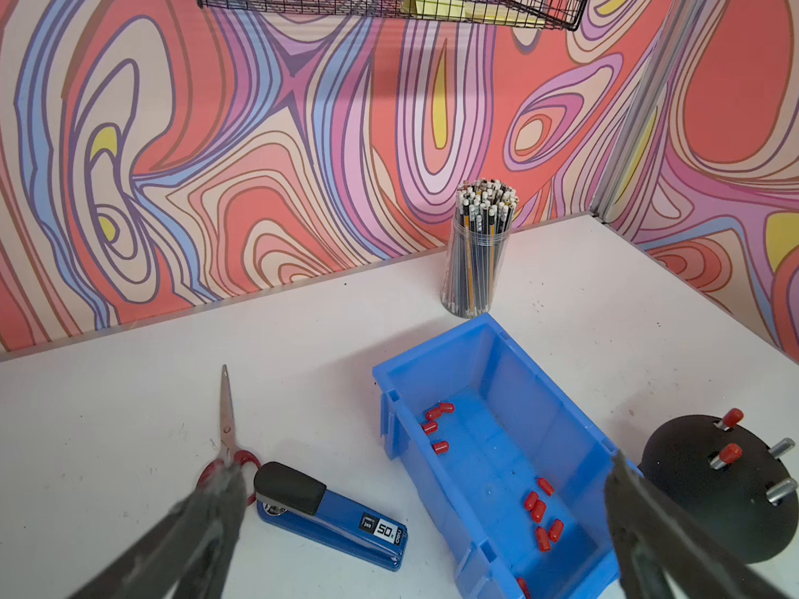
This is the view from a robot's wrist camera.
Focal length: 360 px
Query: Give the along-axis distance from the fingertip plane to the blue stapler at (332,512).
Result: around 13.9 centimetres
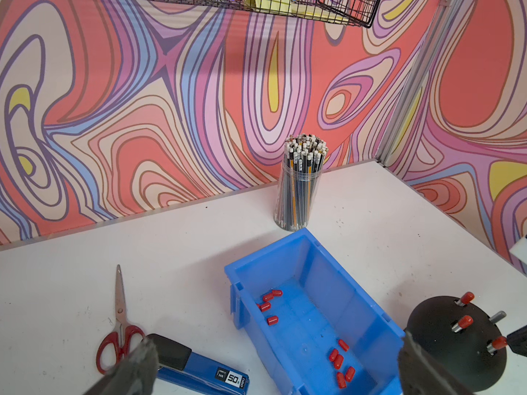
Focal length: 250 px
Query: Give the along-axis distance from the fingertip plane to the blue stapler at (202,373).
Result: around 13.1 centimetres
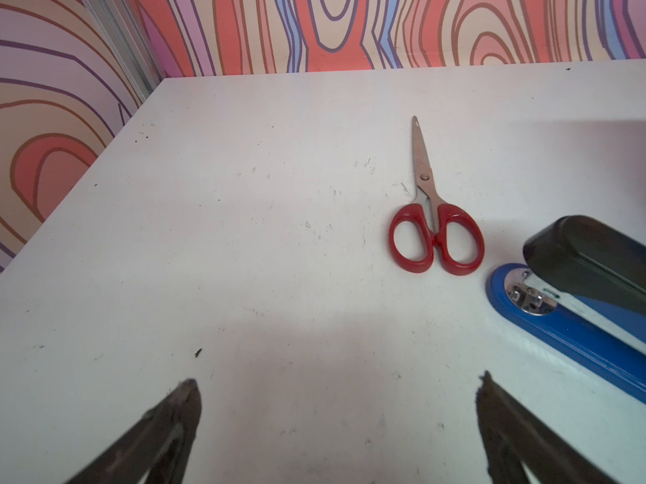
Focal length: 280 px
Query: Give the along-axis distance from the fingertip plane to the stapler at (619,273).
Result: around 3.4 centimetres
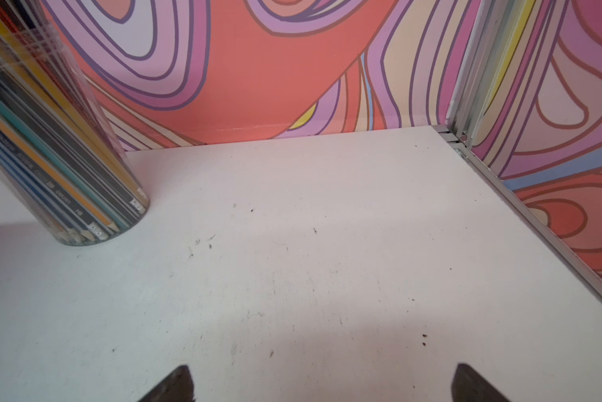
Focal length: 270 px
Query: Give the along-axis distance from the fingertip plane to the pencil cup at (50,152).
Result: around 13.9 centimetres
